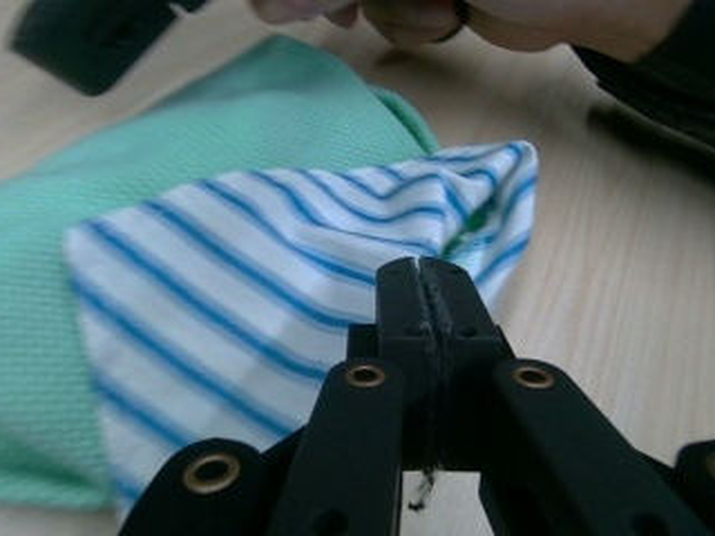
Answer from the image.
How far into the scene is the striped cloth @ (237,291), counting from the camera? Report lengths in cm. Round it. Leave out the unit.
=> 11
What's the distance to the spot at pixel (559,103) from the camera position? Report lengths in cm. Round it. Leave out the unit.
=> 24
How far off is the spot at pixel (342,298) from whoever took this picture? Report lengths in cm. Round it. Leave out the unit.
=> 13
